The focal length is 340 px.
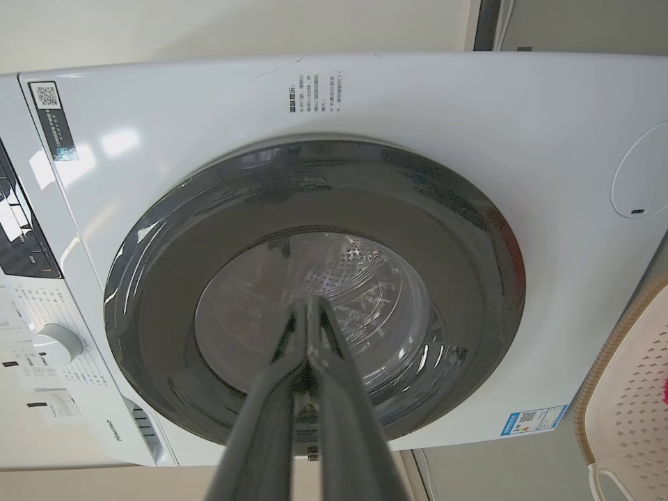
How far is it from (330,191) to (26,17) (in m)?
0.756

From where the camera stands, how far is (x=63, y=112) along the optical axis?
0.930 ft

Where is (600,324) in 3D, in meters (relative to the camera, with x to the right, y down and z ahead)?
(0.369, 0.103, 0.484)

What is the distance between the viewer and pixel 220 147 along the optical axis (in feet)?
1.028

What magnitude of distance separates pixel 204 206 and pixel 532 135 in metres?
0.318

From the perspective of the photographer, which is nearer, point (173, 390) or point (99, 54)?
point (173, 390)

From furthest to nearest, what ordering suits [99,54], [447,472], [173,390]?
[447,472] → [99,54] → [173,390]

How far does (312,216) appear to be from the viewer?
333 mm

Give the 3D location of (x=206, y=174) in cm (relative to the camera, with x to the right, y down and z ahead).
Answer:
(-11.1, -6.6, 29.2)

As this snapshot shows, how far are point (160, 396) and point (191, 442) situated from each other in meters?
0.177

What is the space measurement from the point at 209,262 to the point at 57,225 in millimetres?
163

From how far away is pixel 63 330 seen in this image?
38.8cm

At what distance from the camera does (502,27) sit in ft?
2.512

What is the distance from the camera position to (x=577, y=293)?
0.453 meters

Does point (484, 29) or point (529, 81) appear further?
point (484, 29)

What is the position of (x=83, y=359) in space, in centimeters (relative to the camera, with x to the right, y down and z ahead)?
(-33.7, 14.6, 41.6)

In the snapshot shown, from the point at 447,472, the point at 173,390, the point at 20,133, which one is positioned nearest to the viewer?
the point at 20,133

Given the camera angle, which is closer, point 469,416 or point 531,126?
point 531,126

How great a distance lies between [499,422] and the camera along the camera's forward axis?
541 millimetres

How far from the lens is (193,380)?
421mm

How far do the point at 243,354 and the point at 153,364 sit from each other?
0.117m

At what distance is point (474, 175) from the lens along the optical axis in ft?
1.175

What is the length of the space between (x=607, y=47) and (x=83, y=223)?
743 millimetres
